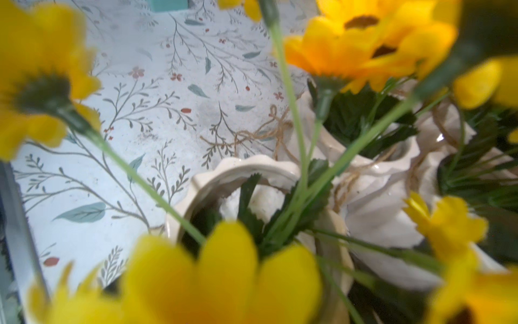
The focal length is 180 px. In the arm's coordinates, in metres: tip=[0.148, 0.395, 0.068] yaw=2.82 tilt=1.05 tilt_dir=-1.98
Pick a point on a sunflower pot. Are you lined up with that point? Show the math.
Sunflower pot: pixel (375, 176)
Going straight down, the gripper lands at: (241, 270)
Offset right in the picture ≈ 0.077 m
Offset up in the picture ≈ 0.046 m
Picture right, in the arm's axes = (cos(yaw), sin(yaw)) = (cos(2.82), sin(2.82)) = (-0.949, 0.316)
Picture up, in the arm's axes = (-sin(yaw), cos(yaw)) = (-0.316, -0.949)
Move = offset right × picture right + offset up × picture up = 0.077 × (-0.949, 0.316) + 0.046 × (-0.316, -0.949) = (-0.088, -0.019) m
Goal = tip + move = (0.148, 0.395) + (-0.088, -0.019) = (0.060, 0.376) m
Length of the move = √((-0.088)² + (-0.019)²) = 0.090 m
Lined up (within 0.02 m)? 0.090 ≥ 0.02, so no
